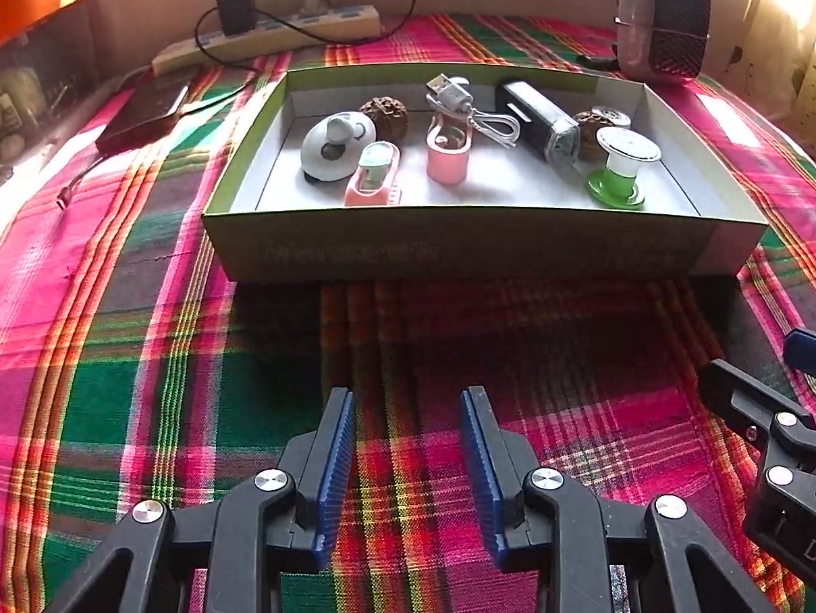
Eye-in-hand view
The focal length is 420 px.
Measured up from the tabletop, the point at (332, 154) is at 0.02 metres.
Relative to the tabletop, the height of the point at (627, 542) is 0.04 metres.
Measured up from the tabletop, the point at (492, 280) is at 0.00 metres.
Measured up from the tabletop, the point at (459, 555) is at 0.00 metres.
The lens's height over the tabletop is 0.12 metres.
